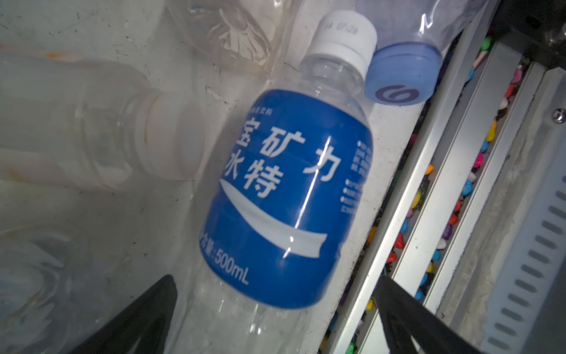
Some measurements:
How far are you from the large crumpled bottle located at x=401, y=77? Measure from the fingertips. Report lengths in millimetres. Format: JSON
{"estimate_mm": 108}
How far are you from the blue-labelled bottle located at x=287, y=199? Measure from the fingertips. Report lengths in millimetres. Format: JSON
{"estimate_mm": 50}
